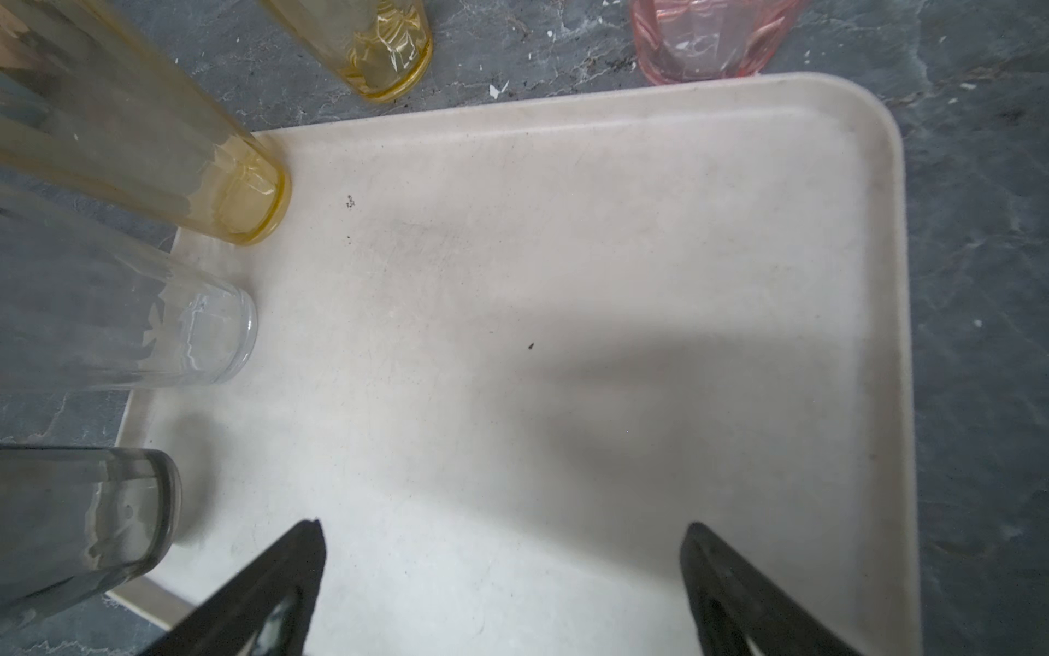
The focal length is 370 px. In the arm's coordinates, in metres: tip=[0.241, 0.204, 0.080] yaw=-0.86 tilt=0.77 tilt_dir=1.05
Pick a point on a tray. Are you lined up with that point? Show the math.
Tray: at (584, 345)
Spot straight below the gripper: (547, 494)
Error right in the picture ~ 0.019 m
Error up in the picture ~ 0.059 m
Picture right, in the arm's axes = (cos(yaw), sin(yaw)) = (cos(-0.86), sin(-0.86)) = (0.652, -0.758)
Picture up, in the arm's axes = (-sin(yaw), cos(yaw)) = (0.758, 0.652)
Move = error right * picture right + error up * picture up = 0.019 * (0.652, -0.758) + 0.059 * (0.758, 0.652) = (0.057, 0.024) m
New position = tip + move = (0.241, 0.204) + (0.057, 0.024) = (0.298, 0.228) m
Distance to move = sqrt(0.057**2 + 0.024**2) = 0.062 m
Lined up (within 0.02 m)? 0.062 >= 0.02, so no
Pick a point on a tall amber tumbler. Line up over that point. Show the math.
Tall amber tumbler: at (111, 126)
Spot straight below the gripper: (547, 494)
Error right in the picture ~ -0.166 m
Error up in the picture ~ 0.146 m
Picture right, in the arm's axes = (cos(yaw), sin(yaw)) = (cos(-0.86), sin(-0.86)) = (0.652, -0.758)
Picture up, in the arm's axes = (-sin(yaw), cos(yaw)) = (0.758, 0.652)
Move = error right * picture right + error up * picture up = -0.166 * (0.652, -0.758) + 0.146 * (0.758, 0.652) = (0.002, 0.221) m
New position = tip + move = (0.241, 0.204) + (0.002, 0.221) = (0.243, 0.425) m
Distance to move = sqrt(0.002**2 + 0.221**2) = 0.221 m
Lined up before the move (within 0.02 m)? 0.221 >= 0.02, so no
